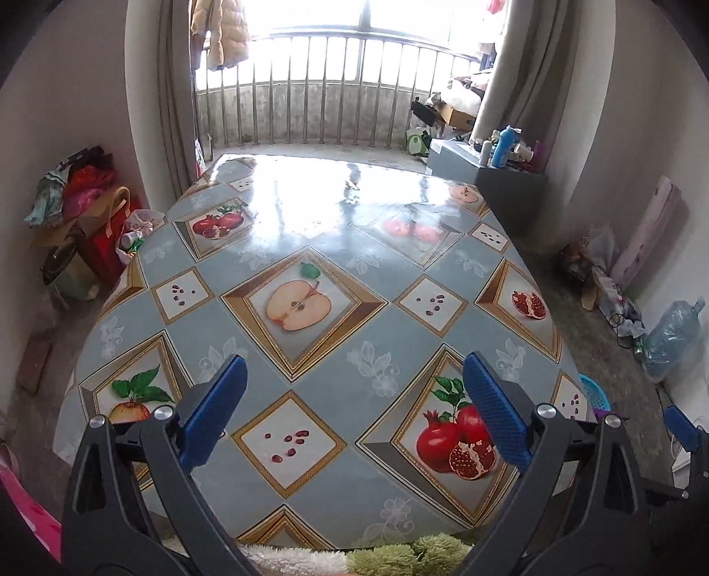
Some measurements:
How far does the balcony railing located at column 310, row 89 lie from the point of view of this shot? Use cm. approx. 183 centimeters
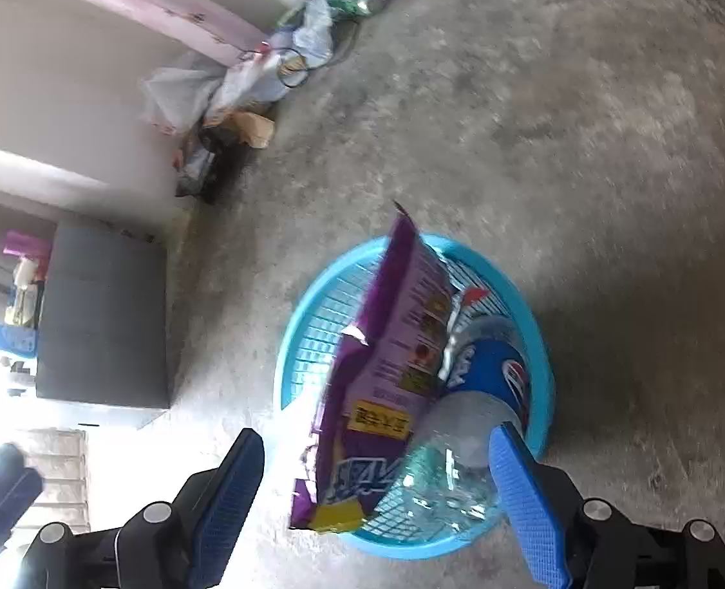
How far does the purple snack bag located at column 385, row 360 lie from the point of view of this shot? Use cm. approx. 22 centimeters
